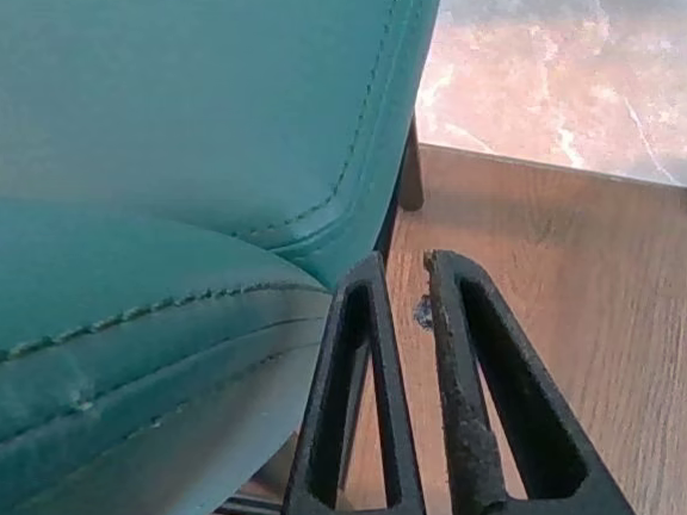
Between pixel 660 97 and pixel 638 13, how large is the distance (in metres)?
0.120

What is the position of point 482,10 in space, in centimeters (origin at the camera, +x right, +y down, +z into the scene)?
(17.2, -30.5, 96.4)

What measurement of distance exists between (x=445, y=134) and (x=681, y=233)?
28.8cm

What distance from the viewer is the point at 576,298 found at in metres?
0.829

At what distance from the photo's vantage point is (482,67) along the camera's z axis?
934 millimetres

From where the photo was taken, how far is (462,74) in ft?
3.057

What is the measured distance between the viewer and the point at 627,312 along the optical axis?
0.821 meters

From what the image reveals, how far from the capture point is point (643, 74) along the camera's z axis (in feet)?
3.024

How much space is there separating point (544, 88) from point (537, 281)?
0.243m

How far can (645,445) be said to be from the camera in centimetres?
77.1

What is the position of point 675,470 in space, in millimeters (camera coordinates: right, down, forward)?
(337, 216, 761)

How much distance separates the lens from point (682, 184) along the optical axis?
86.8 cm

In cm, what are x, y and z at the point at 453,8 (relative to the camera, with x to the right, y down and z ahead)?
(13.6, -30.8, 96.7)

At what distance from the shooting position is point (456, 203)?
87.6cm

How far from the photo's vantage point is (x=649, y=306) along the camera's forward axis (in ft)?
2.696
